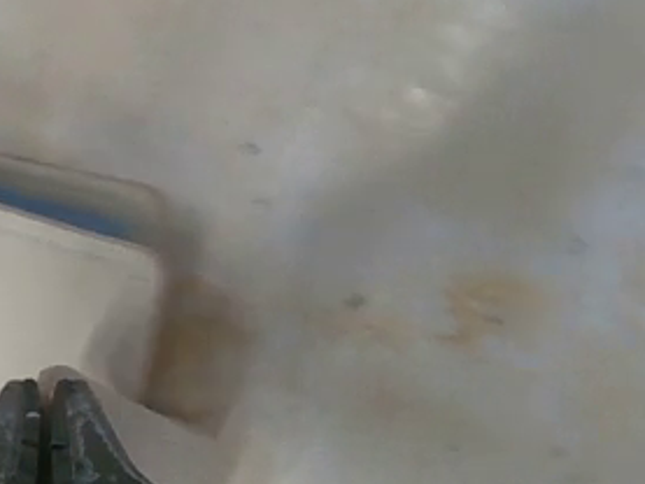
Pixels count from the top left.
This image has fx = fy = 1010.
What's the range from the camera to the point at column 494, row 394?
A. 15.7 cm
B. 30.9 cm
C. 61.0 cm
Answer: A
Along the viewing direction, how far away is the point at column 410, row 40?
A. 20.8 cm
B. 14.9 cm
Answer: B
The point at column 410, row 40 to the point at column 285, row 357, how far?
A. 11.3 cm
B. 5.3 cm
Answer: B
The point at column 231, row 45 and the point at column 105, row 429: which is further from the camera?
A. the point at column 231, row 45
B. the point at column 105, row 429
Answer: A
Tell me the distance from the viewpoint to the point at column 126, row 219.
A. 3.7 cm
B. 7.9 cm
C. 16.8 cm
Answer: C
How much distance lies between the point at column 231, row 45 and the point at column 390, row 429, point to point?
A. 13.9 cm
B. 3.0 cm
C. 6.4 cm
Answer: C
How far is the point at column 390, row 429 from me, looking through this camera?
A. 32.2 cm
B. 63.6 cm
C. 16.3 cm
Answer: C
